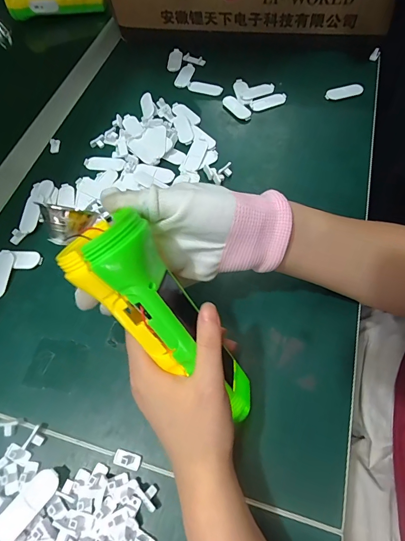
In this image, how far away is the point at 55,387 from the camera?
301 millimetres

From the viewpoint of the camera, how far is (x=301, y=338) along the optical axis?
29.8 cm

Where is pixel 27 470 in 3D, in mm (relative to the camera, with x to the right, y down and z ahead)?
(-135, 153, 272)

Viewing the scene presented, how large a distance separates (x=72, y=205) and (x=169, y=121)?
0.545 ft

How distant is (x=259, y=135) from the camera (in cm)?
41.1

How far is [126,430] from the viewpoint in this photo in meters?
0.283

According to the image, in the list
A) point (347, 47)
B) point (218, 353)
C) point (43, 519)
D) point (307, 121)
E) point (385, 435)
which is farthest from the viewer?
point (347, 47)

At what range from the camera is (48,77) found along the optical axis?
2.220 feet

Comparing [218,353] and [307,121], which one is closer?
[218,353]

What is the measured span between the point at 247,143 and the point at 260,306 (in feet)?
0.687

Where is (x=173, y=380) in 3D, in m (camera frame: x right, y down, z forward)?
(-0.018, 0.068, 0.215)

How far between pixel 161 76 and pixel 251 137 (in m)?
0.177

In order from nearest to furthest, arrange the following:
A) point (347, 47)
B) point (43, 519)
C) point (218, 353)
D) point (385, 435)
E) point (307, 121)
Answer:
point (218, 353), point (43, 519), point (385, 435), point (307, 121), point (347, 47)

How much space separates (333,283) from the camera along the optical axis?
0.890 feet

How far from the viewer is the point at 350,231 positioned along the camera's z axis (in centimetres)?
26.0

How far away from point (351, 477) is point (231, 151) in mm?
376

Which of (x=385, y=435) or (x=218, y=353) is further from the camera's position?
(x=385, y=435)

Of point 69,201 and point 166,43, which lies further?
point 166,43

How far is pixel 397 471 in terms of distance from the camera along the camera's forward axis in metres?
0.347

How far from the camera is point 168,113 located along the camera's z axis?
0.436 m

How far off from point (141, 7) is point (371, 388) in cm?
58.8

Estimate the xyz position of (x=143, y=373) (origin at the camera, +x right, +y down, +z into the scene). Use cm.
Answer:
(-3.7, 6.5, 22.0)

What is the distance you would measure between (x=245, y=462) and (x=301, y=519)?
5.1cm
